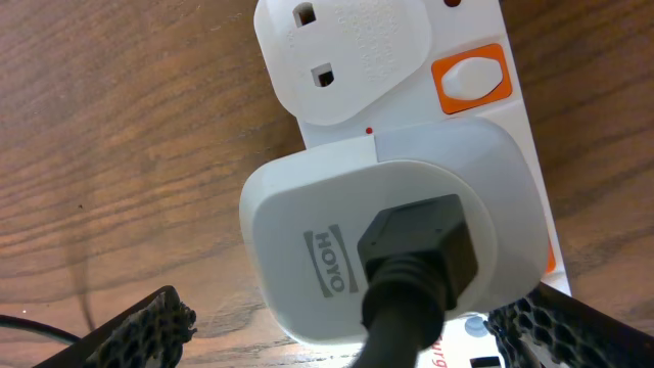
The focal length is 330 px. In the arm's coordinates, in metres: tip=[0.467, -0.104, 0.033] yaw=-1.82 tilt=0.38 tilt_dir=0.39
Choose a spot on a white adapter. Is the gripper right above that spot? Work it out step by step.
White adapter: pixel (393, 76)
Where the gripper would land: (322, 304)
Offset right in the image ~ 0.018 m
Offset up in the image ~ 0.064 m
Image right, in the arm's axes = (cos(yaw), sin(yaw)) = (cos(-1.82), sin(-1.82)) = (-0.247, -0.969)
Image up, in the arm's axes = (-sin(yaw), cos(yaw)) = (0.969, -0.247)
Move = offset right * image right + offset up * image up = 0.018 * (-0.247, -0.969) + 0.064 * (0.969, -0.247) = (0.058, -0.033) m
Target = tip + move = (0.467, -0.104) + (0.058, -0.033) = (0.525, -0.137) m
Length of the move = sqrt(0.058**2 + (-0.033)**2) = 0.067 m
Lined up (within 0.02 m)? 0.067 >= 0.02, so no
